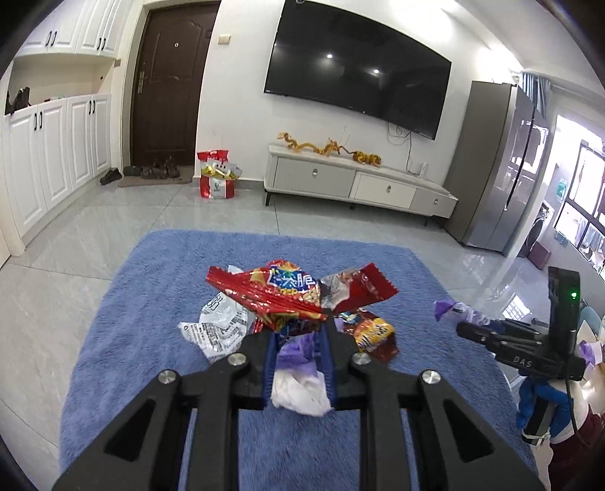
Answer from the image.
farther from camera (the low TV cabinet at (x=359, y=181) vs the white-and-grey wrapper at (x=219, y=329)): low TV cabinet
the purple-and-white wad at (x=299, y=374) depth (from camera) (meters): 0.20
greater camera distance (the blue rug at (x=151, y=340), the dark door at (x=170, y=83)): dark door
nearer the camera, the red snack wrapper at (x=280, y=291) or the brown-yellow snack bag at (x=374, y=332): red snack wrapper
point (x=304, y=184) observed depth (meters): 1.61
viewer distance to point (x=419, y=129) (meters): 1.64
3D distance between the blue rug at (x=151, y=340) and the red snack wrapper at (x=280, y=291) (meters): 0.20
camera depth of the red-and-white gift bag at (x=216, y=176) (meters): 1.55
